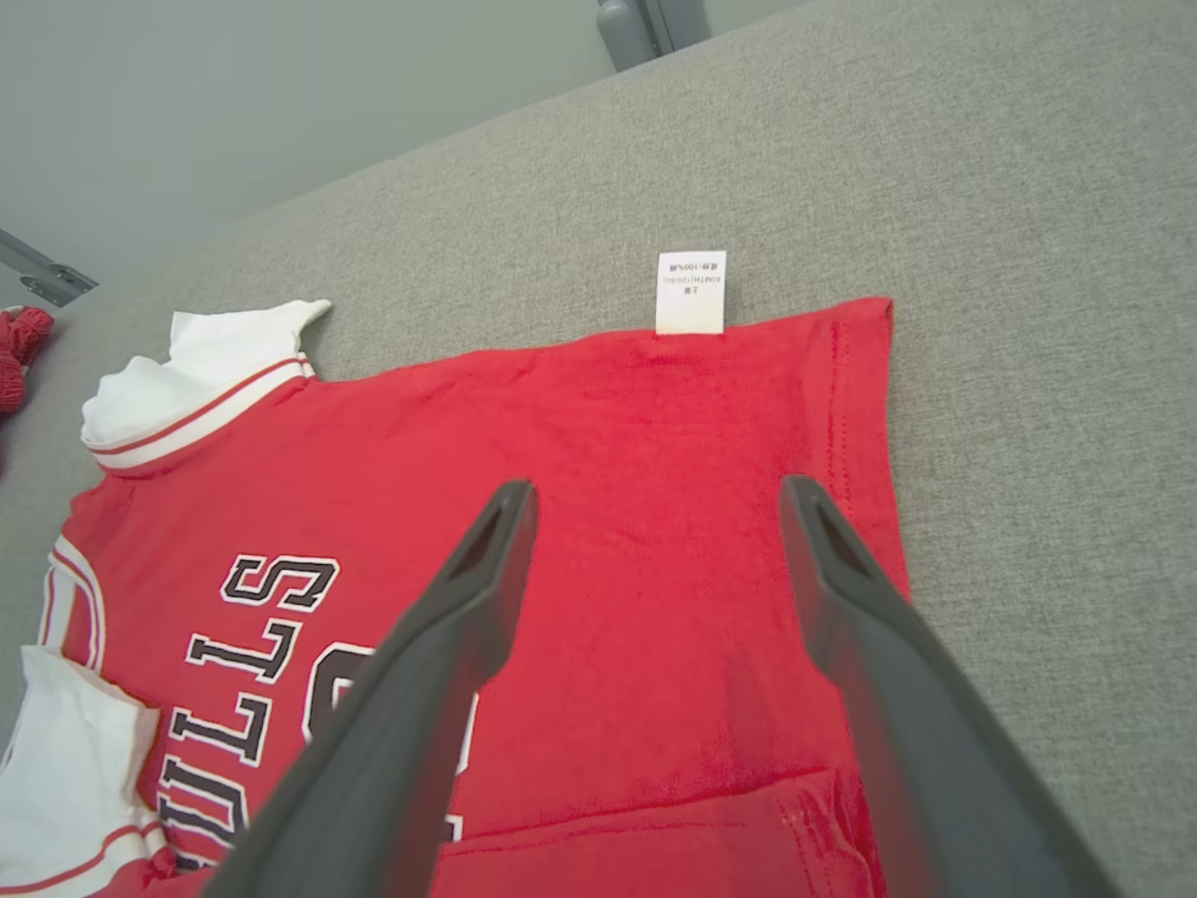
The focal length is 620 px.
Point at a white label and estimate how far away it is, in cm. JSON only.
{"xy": [688, 270], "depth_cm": 23.3}
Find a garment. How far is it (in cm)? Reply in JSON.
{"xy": [267, 525], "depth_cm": 28.5}
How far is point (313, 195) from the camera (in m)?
0.442
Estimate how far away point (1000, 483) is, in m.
0.186
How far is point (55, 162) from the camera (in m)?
0.797
